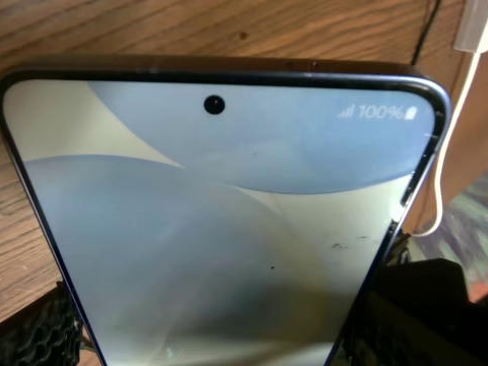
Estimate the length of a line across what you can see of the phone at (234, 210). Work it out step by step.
True size ≈ 7.6 cm
Opposite edges: (35, 210), (406, 210)
Apparent size = 406 − 35 = 371 px
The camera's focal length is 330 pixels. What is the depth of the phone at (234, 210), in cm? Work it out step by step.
Depth = focal length × true size / apparent size = 330 × 7.6 / 371 = 6.8 cm
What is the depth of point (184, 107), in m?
0.056
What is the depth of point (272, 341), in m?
0.092
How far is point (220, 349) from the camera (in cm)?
9.4
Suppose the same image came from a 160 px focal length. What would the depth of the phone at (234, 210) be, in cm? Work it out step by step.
Depth = focal length × true size / apparent size = 160 × 7.6 / 371 = 3.3 cm
